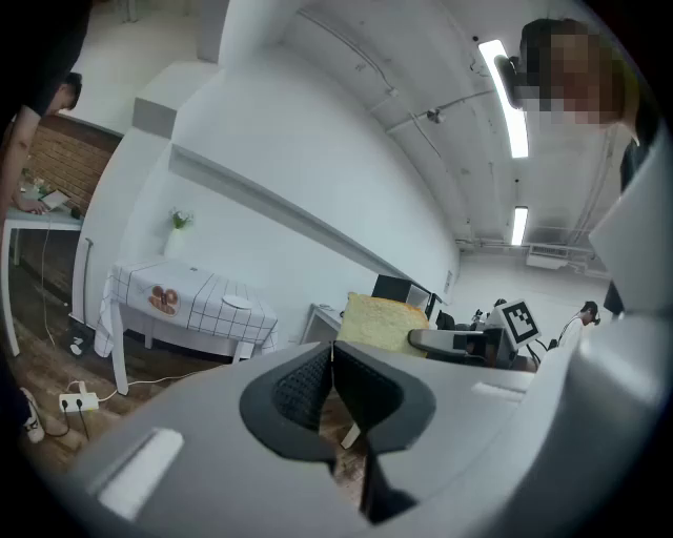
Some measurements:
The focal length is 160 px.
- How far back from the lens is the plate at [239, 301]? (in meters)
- 0.71 metres.
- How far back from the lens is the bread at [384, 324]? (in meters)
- 0.24 metres.
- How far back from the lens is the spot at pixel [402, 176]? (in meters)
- 1.87 metres.
